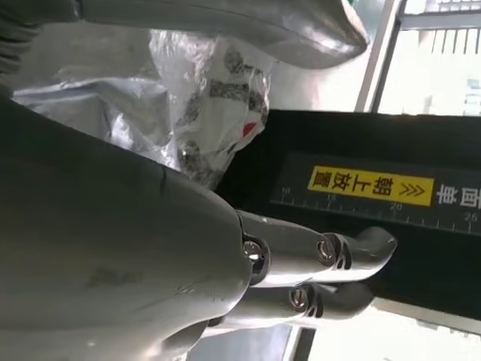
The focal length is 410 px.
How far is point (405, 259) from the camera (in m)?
0.26
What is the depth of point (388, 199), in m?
0.28
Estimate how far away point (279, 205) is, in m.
0.31
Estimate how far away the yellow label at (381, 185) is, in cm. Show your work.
Actual span ~ 8.9 cm
Opposite edges: (312, 176), (431, 192)
Span in pixels = sqrt((431 - 312)**2 + (192 - 176)**2) = 120 px
Depth = focal length * actual span / span in pixels = 410 * 8.9 / 120 = 30.4 cm
